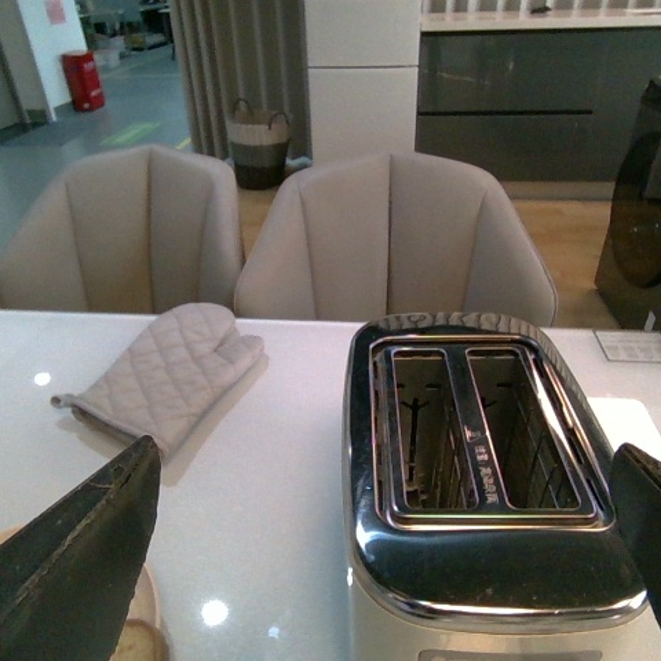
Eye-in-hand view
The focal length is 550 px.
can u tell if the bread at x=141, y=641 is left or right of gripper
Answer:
left
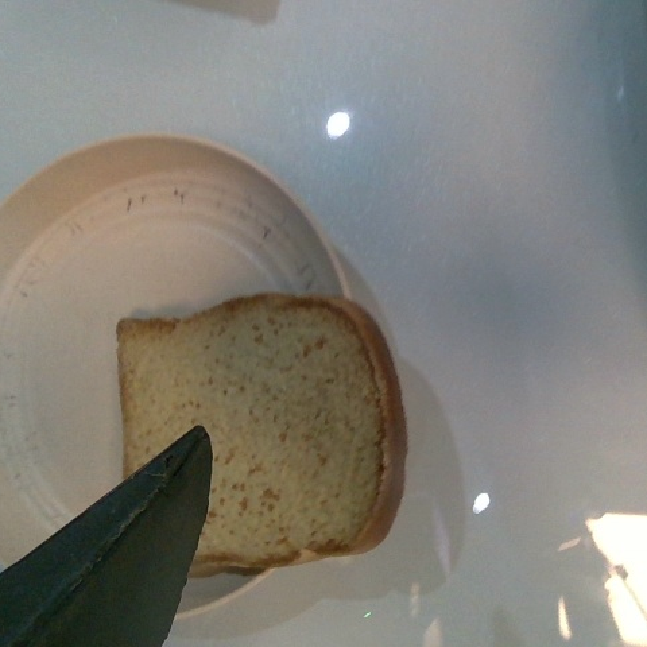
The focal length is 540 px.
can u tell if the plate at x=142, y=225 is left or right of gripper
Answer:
left
